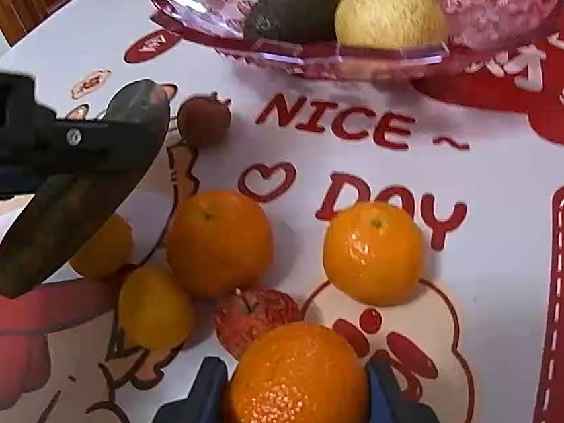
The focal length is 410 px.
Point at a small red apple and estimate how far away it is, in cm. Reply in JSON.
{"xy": [257, 316], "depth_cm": 14.4}
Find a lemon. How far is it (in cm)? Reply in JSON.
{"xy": [156, 306], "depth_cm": 15.2}
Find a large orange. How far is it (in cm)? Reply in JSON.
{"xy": [297, 397], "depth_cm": 10.1}
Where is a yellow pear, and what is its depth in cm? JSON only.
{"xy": [391, 13], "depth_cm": 18.5}
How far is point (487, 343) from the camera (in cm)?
15.3
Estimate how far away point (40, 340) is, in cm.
17.8
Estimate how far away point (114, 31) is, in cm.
35.9
